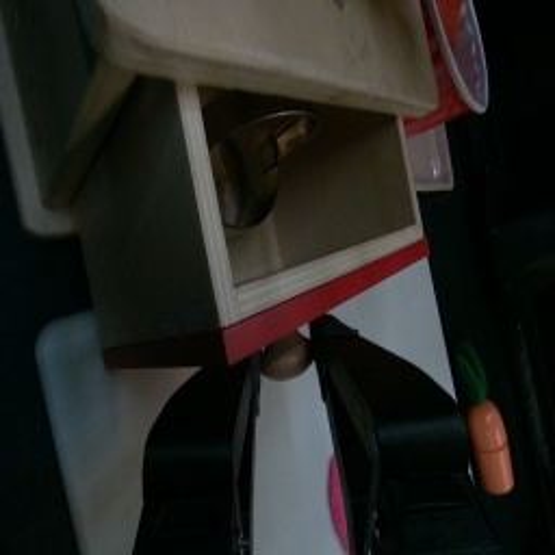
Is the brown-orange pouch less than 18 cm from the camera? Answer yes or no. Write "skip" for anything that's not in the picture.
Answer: skip
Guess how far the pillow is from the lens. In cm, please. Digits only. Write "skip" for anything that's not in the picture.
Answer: skip
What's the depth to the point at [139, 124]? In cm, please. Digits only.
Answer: 8.8
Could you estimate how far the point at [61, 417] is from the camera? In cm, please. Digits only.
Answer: 12.7
